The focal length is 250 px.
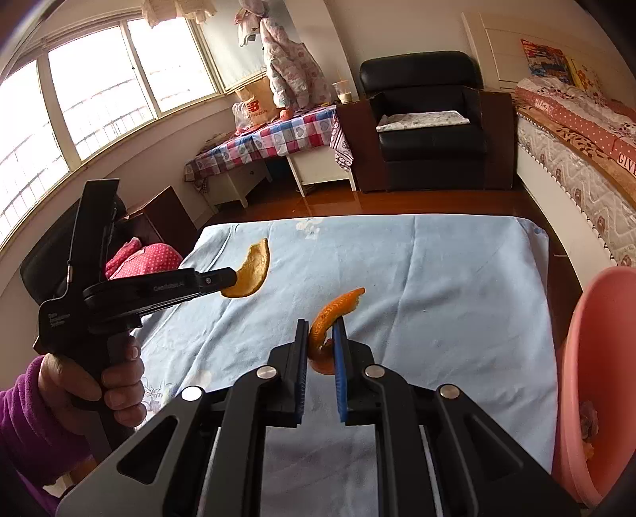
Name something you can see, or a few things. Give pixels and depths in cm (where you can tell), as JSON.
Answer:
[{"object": "tabletop", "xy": [437, 286], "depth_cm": 21.3}, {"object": "curled peel", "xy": [320, 325], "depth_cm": 10.8}, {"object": "purple fleece sleeve", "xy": [24, 414]}]

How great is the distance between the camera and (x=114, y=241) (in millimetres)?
973

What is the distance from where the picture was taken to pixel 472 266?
0.212m

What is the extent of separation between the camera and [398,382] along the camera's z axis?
2.82 inches

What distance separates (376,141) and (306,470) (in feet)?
4.255

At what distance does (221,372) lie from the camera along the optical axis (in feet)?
0.718

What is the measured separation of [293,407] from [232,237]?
369 mm

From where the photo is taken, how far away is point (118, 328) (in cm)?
11.5

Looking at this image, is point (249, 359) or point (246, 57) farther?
point (246, 57)

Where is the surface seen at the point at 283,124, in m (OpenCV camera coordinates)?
(-0.207, -0.798, 1.249)

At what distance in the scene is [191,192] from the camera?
1.768 meters

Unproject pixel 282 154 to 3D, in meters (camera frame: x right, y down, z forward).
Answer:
(-0.227, -0.664, 1.392)

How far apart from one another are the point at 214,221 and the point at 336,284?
6.181 ft

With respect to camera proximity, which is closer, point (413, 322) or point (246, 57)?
point (413, 322)

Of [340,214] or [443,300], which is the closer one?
[443,300]

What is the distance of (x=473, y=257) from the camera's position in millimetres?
218

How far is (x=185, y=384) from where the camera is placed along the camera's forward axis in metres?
0.215

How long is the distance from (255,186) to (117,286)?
1995 millimetres
